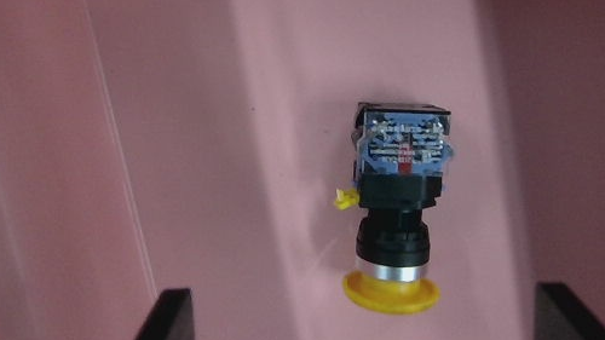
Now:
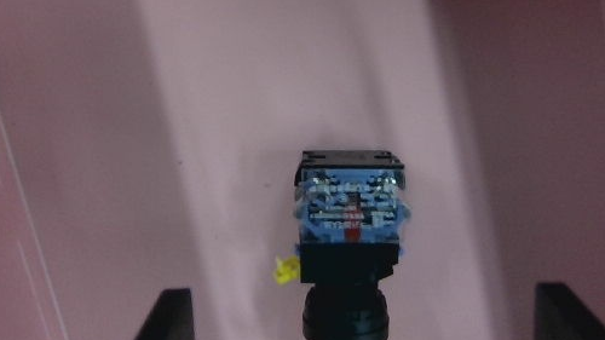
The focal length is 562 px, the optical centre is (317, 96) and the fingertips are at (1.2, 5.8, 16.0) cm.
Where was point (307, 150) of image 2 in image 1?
[363, 101]
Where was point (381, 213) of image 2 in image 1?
[430, 151]
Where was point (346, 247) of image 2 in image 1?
[399, 178]
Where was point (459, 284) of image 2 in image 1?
[488, 221]
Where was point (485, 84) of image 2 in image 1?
[517, 49]
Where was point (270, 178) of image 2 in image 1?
[329, 125]
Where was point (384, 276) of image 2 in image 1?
[428, 205]
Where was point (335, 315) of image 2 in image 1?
[387, 235]
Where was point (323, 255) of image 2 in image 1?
[379, 185]
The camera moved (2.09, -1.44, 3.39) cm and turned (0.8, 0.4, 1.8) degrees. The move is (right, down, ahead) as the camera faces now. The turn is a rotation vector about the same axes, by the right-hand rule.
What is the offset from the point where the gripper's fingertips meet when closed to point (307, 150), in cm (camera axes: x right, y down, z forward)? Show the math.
Match in image 1: (363, 101)
Lens distortion: small
Corrected for the turn = (363, 101) rotated by (-0.8, -0.4, -1.8) degrees = (359, 107)
Shift in x = 359 − 307 = 52 px
Pixels from centre = 359 − 317 = 42 px
Depth = (focal length × move right − pixels from centre × move ahead) ÷ shift = (562 × 2.09 − 42 × 3.39) ÷ 52 = (1174.58 − 142.38) ÷ 52 = 1032.2 ÷ 52 = 19.9 cm
Right of the camera = (x − centre x) × depth ÷ focal length = (307 − 317) × 19.9 ÷ 562 = -0.4 cm
Down from the camera = (y − centre y) × depth ÷ focal length = (150 − 96) × 19.9 ÷ 562 = 1.9 cm
Offset = (right, down, depth) − fingertips = (-0.4, 1.9, 19.9) − (1.2, 5.8, 16.0) = (-1.6, -3.9, 3.9) cm
Would closing now pinch that exact spot? no
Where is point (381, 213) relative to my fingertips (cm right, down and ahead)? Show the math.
Match in image 1: (430, 151)
Lens distortion: small
Corrected for the turn = (430, 151) rotated by (-0.8, -0.4, -1.8) degrees = (428, 155)
Shift in y = 155 − 213 = -58 px
Pixels from centre = 155 − 96 = 59 px
Depth = (focal length × move down − pixels from centre × move ahead) ÷ shift = (562 × (-1.44) − 59 × 3.39) ÷ (-58) = (-809.28 − 200.01) ÷ (-58) = -1009.29 ÷ (-58) = 17.4 cm
Right of the camera = (x − centre x) × depth ÷ focal length = (381 − 317) × 17.4 ÷ 562 = 2.0 cm
Down from the camera = (y − centre y) × depth ÷ focal length = (213 − 96) × 17.4 ÷ 562 = 3.6 cm
Offset = (right, down, depth) − fingertips = (2.0, 3.6, 17.4) − (1.2, 5.8, 16.0) = (0.8, -2.2, 1.4) cm
Would closing now pinch that exact spot? no
